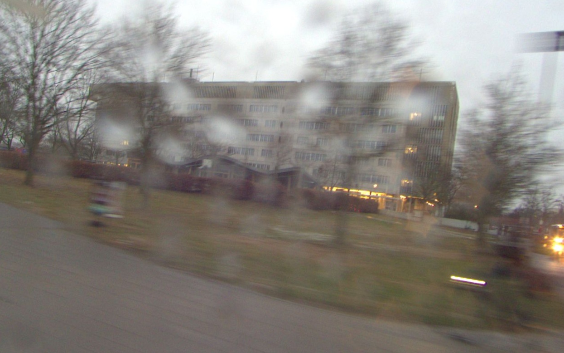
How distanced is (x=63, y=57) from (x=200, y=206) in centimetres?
2797

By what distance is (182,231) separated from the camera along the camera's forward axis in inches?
529

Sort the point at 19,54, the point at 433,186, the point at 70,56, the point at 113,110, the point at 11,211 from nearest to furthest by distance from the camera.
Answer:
the point at 19,54
the point at 70,56
the point at 113,110
the point at 11,211
the point at 433,186

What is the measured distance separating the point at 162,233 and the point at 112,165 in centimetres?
217

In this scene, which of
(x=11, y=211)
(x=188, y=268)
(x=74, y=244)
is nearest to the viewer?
(x=188, y=268)

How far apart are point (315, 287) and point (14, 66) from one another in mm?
5650

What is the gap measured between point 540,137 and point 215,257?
51.8 ft

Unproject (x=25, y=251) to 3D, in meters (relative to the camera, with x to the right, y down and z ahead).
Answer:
(-4.34, 1.22, 7.09)

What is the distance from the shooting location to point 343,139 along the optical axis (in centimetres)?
1664

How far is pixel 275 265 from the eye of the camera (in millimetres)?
9340

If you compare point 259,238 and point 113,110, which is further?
point 259,238

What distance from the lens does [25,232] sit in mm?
8706

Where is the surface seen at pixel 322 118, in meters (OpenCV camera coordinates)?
(1.61, -2.27, 18.73)

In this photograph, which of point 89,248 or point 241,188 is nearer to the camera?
point 89,248

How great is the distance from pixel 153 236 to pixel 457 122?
18210 millimetres

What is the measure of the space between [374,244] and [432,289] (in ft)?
38.2

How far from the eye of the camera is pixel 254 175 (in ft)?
205

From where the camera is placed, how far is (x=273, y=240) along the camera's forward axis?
1585 centimetres

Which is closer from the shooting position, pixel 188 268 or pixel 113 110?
pixel 188 268

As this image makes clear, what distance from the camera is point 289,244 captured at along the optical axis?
50.4ft

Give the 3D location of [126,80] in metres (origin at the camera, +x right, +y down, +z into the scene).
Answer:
(-3.74, -2.22, 10.48)

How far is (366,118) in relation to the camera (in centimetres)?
1736

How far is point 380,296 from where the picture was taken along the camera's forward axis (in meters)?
8.35
